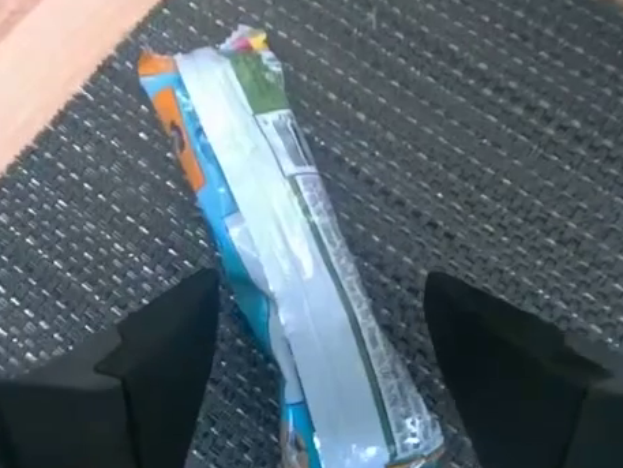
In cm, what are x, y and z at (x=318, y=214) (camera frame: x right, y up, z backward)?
(0.1, 0.4, -10.0)

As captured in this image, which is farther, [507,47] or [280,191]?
[507,47]

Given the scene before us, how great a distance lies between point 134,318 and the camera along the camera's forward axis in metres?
0.078

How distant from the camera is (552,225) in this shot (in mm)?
125

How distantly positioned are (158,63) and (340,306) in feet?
0.255

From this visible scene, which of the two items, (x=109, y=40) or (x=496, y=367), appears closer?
(x=496, y=367)

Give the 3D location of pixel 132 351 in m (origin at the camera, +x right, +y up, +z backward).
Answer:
(-0.028, -0.018, -0.066)

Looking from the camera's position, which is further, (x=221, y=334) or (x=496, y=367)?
(x=221, y=334)

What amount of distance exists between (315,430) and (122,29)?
4.79 inches

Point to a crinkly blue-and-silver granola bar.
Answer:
(281, 258)

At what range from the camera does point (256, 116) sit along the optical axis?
10.4 cm

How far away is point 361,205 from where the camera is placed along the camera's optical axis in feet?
0.399

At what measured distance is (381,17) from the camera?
0.136 m

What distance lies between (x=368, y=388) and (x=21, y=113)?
0.379 ft

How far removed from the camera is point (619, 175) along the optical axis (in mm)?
130

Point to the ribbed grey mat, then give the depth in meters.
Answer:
[554,148], 0.131 meters

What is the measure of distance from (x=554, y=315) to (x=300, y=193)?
0.075 metres

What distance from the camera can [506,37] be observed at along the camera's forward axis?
139 mm

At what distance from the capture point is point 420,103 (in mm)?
130
